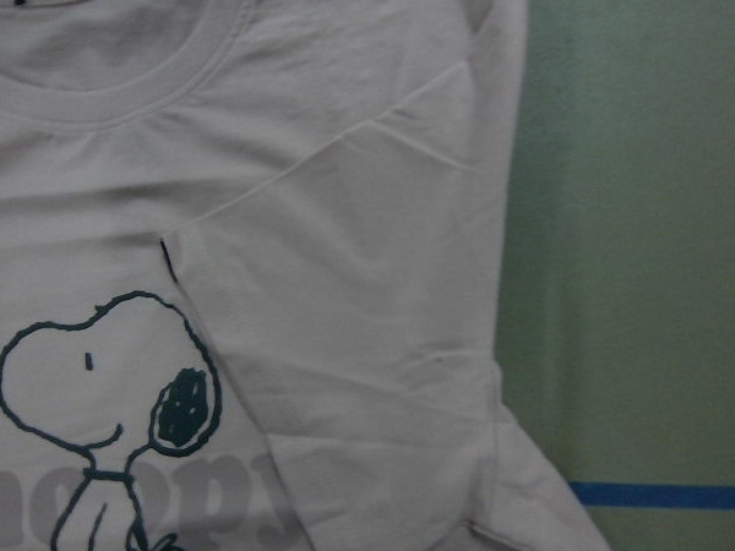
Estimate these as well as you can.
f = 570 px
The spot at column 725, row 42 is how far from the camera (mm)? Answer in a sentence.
The depth at the spot at column 725, row 42 is 257 mm.
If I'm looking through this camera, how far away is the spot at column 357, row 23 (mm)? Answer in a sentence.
The distance between the lens and the spot at column 357, row 23 is 272 mm.
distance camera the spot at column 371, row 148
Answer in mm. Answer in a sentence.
The distance between the lens and the spot at column 371, row 148 is 267 mm.
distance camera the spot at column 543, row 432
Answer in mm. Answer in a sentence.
From the viewpoint of this photo, the spot at column 543, row 432 is 252 mm away.
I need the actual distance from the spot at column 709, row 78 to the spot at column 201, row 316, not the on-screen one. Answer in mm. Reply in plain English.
Straight-line distance, the spot at column 709, row 78 to the spot at column 201, row 316: 258 mm.
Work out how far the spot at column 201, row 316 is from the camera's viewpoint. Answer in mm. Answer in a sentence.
Relative to the camera, the spot at column 201, row 316 sits at a depth of 268 mm.
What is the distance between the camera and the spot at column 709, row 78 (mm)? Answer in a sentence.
Looking through the camera, the spot at column 709, row 78 is about 257 mm away.
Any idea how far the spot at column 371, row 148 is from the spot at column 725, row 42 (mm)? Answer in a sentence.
The distance of the spot at column 371, row 148 from the spot at column 725, row 42 is about 167 mm.
